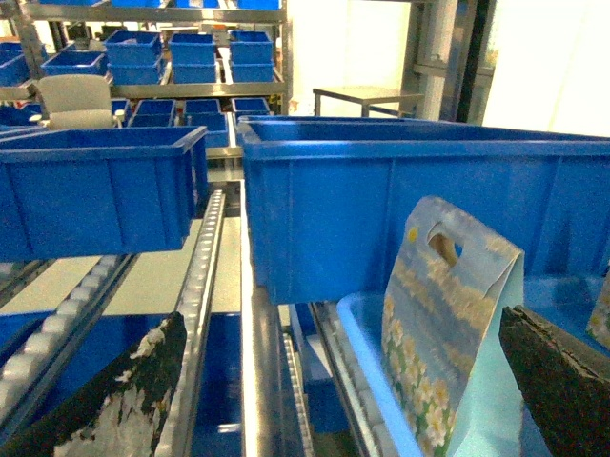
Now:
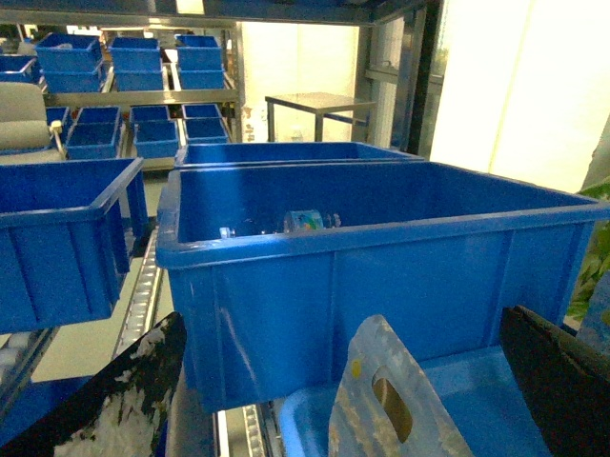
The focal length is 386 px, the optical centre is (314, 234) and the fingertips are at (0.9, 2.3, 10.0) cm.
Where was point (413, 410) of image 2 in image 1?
[464, 240]
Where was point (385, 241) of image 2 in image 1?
[437, 153]
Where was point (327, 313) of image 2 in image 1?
[383, 218]
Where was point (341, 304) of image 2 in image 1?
[396, 211]
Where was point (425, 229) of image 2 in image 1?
[475, 147]
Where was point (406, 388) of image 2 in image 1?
[458, 230]
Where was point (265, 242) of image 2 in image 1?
[334, 143]
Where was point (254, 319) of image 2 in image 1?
[320, 217]
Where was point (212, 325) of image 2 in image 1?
[285, 218]
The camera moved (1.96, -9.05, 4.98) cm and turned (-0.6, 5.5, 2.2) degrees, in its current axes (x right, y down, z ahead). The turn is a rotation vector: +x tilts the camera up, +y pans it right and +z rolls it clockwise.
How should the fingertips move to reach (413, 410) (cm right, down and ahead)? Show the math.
Same point in image 1: (464, 240)
Lens distortion: small
Without the rotation = (464, 240) rotated by (0.6, -5.5, -2.2) degrees = (423, 231)
Disparity in y = 231 - 410 = -179 px
Pixels from centre = 231 - 234 = -3 px
Depth = (focal length * move down - pixels from centre * move ahead) / disparity = (386 * (-9.05) - (-3) * 4.98) / (-179) = (-3493.3 - (-14.94)) / (-179) = -3478.36 / (-179) = 19.4 cm
Right of the camera: about 5.0 cm
Down from the camera: about 9.0 cm
From the fingertips = (right, down, depth) - fingertips = (5.0, 9.0, 19.4) - (0.9, 2.3, 10.0) = (4.1, 6.7, 9.4) cm
If I closed now, would that point be between the fingertips? no
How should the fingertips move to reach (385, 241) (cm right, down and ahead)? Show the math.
Same point in image 1: (437, 153)
Lens distortion: small
Without the rotation = (437, 153) rotated by (0.6, -5.5, -2.2) degrees = (394, 147)
Disparity in y = 147 - 241 = -94 px
Pixels from centre = 147 - 234 = -87 px
Depth = (focal length * move down - pixels from centre * move ahead) / disparity = (386 * (-9.05) - (-87) * 4.98) / (-94) = (-3493.3 - (-433.26)) / (-94) = -3060.04 / (-94) = 32.6 cm
Right of the camera = (x - centre x) * depth / focal length = (385 - 314) * 32.6 / 386 = 6.0 cm
Down from the camera = (y - centre y) * depth / focal length = (241 - 234) * 32.6 / 386 = 0.6 cm
From the fingertips = (right, down, depth) - fingertips = (6.0, 0.6, 32.6) - (0.9, 2.3, 10.0) = (5.1, -1.7, 22.6) cm
If I closed now, would that point be between the fingertips? no
